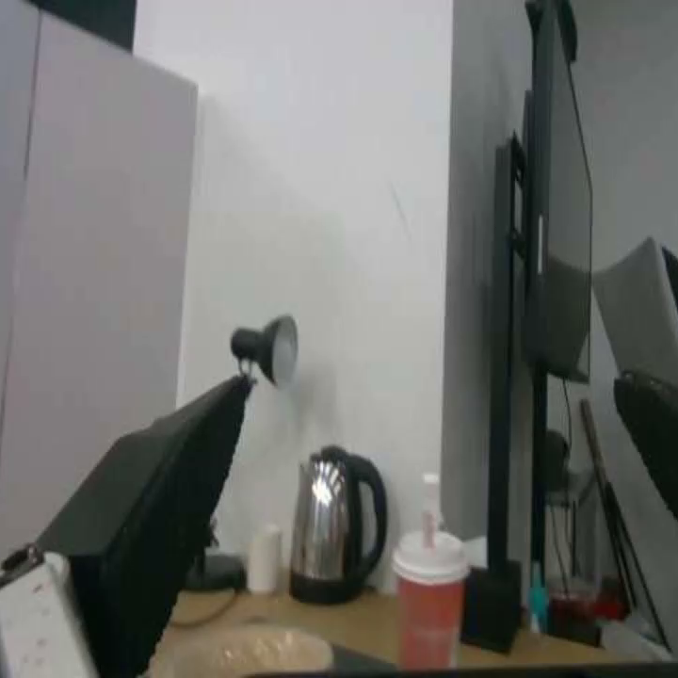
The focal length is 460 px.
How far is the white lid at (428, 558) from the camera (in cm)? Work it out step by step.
Real size: about 8.3 cm
Edges: (394, 557), (466, 560)
Size in the image = sqrt((466 - 394)^2 + (560 - 557)^2) = 72 px
Depth = focal length * real size / size in the image = 460 * 8.3 / 72 = 53.0 cm
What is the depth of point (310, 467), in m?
0.98
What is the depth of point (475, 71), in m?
1.17
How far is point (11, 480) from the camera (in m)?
1.11
